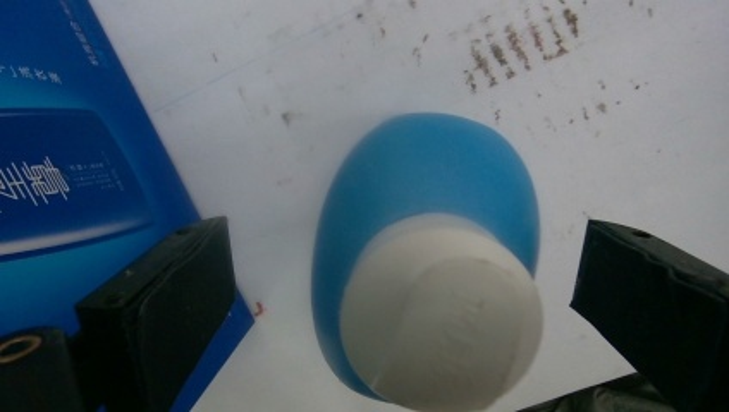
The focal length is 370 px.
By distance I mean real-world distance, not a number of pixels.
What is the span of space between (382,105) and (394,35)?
1.66 inches

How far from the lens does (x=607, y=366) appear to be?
26.3 centimetres

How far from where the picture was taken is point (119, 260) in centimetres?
17.5

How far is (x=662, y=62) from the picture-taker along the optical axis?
22.1 centimetres

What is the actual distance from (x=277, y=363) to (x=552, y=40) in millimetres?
284

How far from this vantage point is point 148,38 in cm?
23.4

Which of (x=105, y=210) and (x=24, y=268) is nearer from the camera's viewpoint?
(x=24, y=268)

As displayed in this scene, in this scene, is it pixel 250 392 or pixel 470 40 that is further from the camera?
pixel 250 392

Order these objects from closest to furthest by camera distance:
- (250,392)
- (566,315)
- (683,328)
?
(683,328) → (566,315) → (250,392)

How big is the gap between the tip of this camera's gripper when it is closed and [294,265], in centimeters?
16.1

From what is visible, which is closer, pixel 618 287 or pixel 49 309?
pixel 618 287

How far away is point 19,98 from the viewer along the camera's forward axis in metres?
0.158

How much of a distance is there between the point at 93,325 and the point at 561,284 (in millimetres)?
265

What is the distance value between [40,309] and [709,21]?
357 millimetres

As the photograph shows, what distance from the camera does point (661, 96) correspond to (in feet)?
0.740

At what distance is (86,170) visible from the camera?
17.6 cm

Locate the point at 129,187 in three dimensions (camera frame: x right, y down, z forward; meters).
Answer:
(-0.126, -0.010, 0.199)

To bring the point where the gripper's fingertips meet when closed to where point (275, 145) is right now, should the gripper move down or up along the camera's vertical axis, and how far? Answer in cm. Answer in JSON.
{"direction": "up", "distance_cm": 4.7}

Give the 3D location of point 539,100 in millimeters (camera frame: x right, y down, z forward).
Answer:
(107, -66, 229)

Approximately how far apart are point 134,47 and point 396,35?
0.543 feet

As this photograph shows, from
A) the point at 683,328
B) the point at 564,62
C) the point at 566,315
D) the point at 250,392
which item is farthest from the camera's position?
the point at 250,392

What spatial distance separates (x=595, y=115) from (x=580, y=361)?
17.0 cm

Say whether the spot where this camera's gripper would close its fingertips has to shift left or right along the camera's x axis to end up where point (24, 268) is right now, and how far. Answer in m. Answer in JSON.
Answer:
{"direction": "left", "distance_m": 0.132}

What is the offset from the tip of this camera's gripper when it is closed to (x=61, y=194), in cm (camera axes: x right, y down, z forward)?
(-13.9, -1.2, 4.4)

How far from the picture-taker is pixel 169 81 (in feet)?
0.782

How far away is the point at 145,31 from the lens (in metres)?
0.233

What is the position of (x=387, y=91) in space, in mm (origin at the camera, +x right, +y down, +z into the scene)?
(14, -72, 233)
